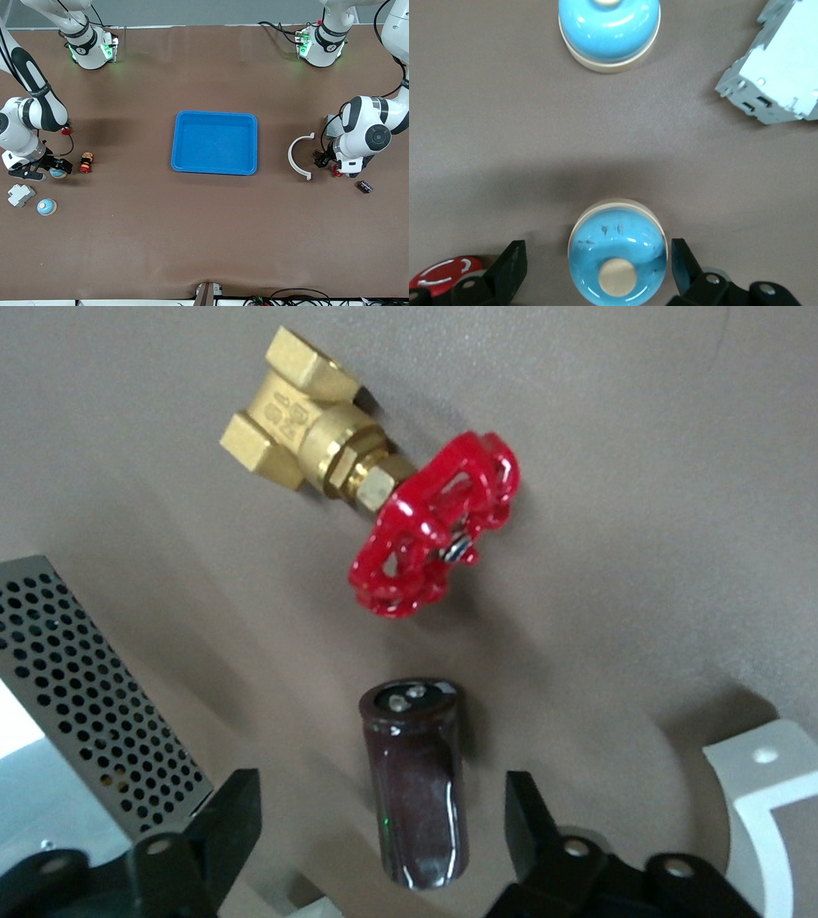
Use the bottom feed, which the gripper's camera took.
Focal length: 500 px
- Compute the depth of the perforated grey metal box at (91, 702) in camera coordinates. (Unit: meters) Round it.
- ~0.17 meters
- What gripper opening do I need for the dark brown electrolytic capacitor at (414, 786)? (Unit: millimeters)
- ~27 millimeters
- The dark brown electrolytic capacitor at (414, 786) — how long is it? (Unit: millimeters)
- ~65 millimeters
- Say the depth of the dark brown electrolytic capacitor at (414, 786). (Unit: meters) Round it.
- ~0.14 meters
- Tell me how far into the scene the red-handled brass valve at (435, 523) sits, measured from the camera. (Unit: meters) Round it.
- ~0.10 meters
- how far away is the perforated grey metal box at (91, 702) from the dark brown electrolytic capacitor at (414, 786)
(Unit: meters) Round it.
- ~0.11 meters
